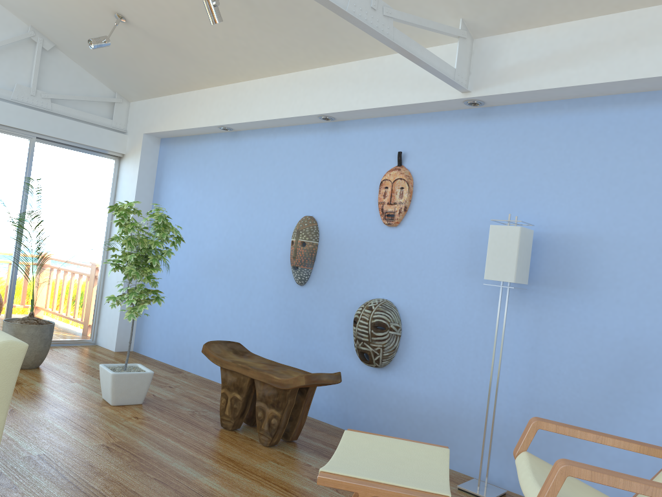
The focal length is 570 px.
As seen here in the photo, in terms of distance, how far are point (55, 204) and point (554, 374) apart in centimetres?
475

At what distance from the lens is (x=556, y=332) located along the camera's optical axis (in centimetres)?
311

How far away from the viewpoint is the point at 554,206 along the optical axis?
3181mm

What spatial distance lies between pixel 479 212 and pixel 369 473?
191cm

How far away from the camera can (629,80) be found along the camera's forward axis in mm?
2810

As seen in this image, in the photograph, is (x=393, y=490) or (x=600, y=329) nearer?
(x=393, y=490)

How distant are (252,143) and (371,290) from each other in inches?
71.9

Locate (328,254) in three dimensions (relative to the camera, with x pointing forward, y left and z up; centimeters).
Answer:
(425, 2, -5)

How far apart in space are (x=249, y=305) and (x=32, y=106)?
9.10ft

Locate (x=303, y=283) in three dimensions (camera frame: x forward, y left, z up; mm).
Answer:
(4354, 209, -263)

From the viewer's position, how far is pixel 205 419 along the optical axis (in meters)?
3.82

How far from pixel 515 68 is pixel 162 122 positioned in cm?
356

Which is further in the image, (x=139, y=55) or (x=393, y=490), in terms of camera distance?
(x=139, y=55)

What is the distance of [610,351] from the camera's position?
115 inches

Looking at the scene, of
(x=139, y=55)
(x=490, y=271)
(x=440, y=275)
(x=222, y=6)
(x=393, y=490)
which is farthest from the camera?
(x=139, y=55)

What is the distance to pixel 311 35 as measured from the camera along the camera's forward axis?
391 centimetres

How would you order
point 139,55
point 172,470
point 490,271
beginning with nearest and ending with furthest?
point 172,470 → point 490,271 → point 139,55

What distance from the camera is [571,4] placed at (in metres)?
2.92

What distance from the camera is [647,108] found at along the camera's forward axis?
2.92 metres

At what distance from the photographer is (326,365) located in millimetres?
4148

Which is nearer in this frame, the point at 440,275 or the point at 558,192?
the point at 558,192

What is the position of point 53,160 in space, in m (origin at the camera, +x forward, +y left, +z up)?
(5.55, 2.68, 0.85)

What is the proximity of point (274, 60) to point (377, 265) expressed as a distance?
1759mm
